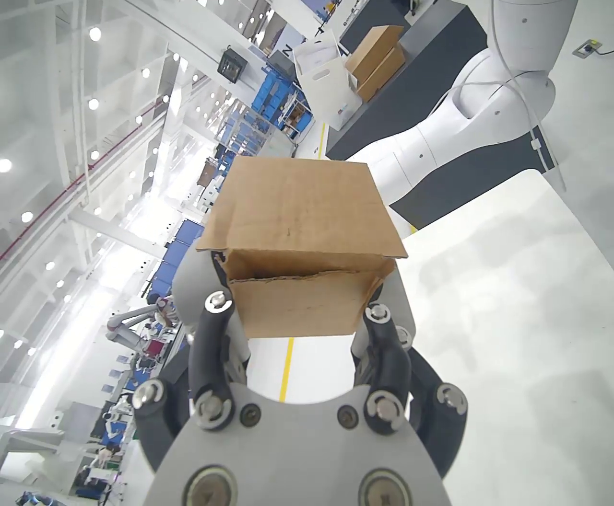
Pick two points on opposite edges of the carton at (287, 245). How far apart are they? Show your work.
Real span ≈ 8.7 cm
Opposite edges: (196, 249), (401, 242)
Span in pixels = sqrt((401 - 196)^2 + (249 - 242)^2) = 205 px
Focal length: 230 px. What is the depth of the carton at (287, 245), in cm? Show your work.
Distance = focal length * real span / span in pixels = 230 * 8.7 / 205 = 9.8 cm
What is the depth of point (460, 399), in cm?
6.9
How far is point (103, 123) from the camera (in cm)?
562.3
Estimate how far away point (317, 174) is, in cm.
13.2
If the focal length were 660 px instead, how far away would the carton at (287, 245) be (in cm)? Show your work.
Distance = focal length * real span / span in pixels = 660 * 8.7 / 205 = 28.0 cm
